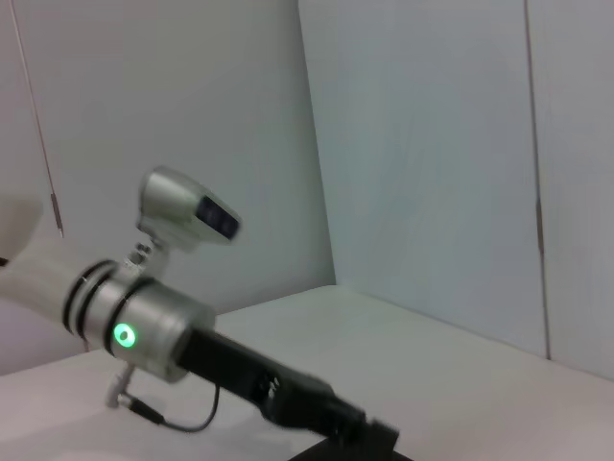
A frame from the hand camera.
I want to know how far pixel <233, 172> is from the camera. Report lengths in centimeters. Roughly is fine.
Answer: Around 82 cm.
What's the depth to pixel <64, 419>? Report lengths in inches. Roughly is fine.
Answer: Estimated at 23 in.
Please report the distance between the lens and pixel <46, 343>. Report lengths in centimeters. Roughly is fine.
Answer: I'd say 74 cm.
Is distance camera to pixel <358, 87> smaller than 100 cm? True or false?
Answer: True
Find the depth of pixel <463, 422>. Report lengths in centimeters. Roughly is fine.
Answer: Its depth is about 48 cm.
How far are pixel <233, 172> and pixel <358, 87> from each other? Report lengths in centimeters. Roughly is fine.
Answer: About 21 cm.
